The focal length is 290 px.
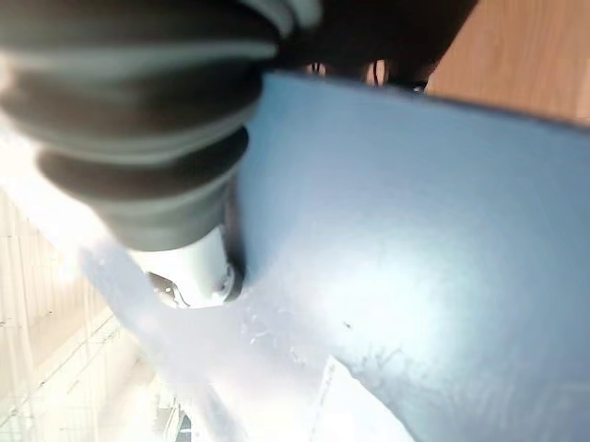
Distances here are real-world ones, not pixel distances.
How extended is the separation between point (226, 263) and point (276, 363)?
44 millimetres

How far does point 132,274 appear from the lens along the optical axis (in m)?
0.146

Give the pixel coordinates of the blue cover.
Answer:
[415, 231]

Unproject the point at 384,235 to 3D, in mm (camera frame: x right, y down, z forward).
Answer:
(23, 0, 64)

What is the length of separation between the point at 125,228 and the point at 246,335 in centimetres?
6.1

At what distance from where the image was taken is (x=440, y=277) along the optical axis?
6.2cm

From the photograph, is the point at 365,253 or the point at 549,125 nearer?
the point at 549,125

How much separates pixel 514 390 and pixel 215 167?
80 mm

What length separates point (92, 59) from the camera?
0.041 metres

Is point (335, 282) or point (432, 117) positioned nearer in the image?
point (432, 117)

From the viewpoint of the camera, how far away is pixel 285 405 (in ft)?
0.371

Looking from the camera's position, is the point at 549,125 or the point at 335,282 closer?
the point at 549,125

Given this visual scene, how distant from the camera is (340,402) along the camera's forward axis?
9.4cm

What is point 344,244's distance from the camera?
70 mm

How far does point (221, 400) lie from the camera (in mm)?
140

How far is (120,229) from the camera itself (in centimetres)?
6.8

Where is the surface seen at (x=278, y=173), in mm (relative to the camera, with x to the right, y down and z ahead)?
(-1, -15, 71)

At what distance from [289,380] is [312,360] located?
0.018 metres
